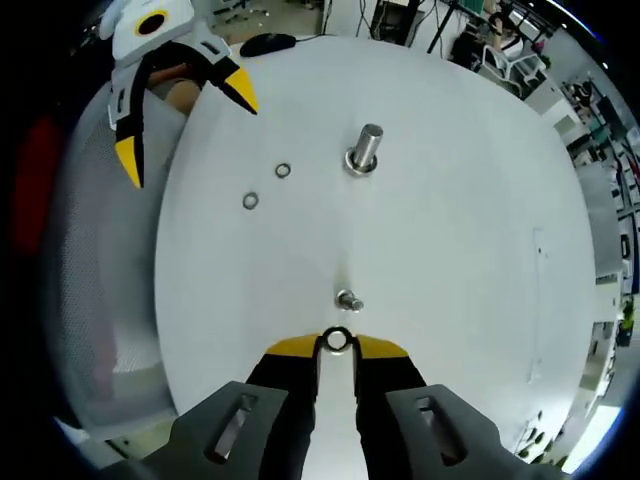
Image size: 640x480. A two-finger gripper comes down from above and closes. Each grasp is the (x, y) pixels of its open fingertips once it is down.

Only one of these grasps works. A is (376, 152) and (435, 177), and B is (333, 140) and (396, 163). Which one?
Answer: B

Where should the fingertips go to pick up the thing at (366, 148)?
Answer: [[345, 144], [384, 159]]

